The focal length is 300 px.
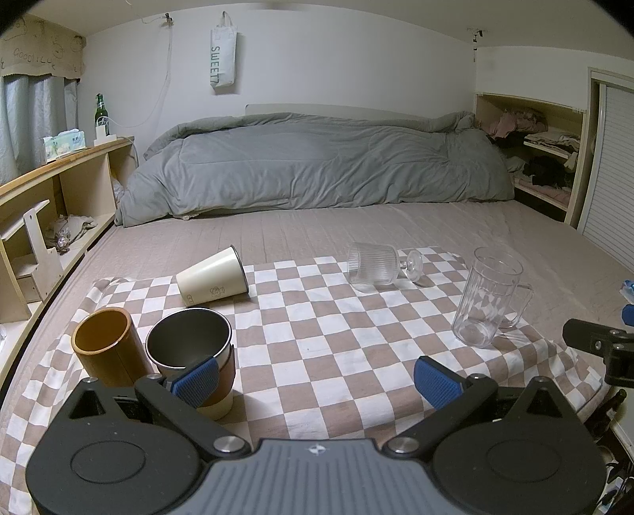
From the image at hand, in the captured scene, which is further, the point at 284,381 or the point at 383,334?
the point at 383,334

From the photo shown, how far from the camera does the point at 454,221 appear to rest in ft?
3.49

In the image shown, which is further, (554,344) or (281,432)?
(554,344)

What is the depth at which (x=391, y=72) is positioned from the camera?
1260 millimetres

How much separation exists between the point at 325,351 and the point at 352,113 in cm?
137.6

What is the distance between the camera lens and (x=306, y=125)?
4.013 ft

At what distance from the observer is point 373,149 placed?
1225mm

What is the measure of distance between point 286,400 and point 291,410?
0.049 feet

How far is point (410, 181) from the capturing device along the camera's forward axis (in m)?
1.20

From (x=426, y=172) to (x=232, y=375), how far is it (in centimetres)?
126.8

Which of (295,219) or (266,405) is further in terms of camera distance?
(295,219)

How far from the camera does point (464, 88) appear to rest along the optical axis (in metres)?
1.37

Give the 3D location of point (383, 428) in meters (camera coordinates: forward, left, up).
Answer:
(0.306, -0.077, -0.162)

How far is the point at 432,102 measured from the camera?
1.40 metres

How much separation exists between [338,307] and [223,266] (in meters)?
0.19

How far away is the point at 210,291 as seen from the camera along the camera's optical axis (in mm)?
445

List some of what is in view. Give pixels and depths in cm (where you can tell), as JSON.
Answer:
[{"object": "clear mug", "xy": [485, 297]}, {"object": "steel cup", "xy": [190, 349], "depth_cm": 28.9}, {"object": "grey duvet", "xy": [317, 165], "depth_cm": 110.3}, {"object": "checkered cloth", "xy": [317, 340], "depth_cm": 40.7}, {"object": "wooden shelf", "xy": [52, 177]}, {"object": "cream cup", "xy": [212, 277], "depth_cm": 43.9}]

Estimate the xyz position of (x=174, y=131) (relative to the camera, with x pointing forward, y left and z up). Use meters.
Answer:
(1.067, 0.629, 0.689)
